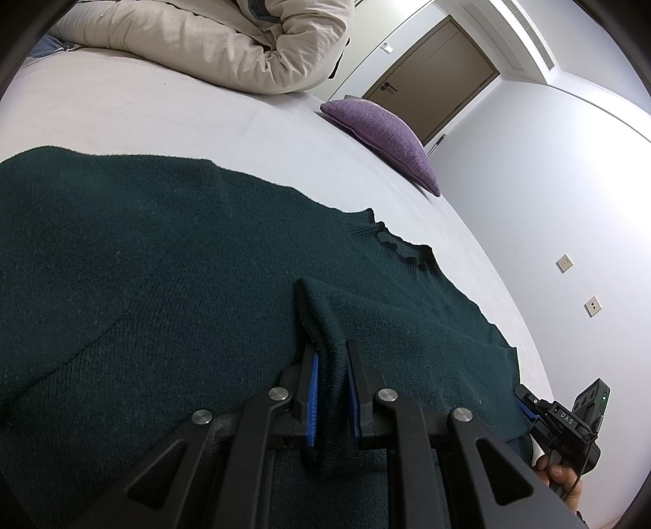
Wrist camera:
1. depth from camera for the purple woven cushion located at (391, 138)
60.7 cm
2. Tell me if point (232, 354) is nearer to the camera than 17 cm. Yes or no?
yes
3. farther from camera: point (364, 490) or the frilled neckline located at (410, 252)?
the frilled neckline located at (410, 252)
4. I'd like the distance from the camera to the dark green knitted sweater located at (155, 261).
8.8 cm
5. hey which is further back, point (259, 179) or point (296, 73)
point (296, 73)
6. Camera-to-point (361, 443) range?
6.5 cm
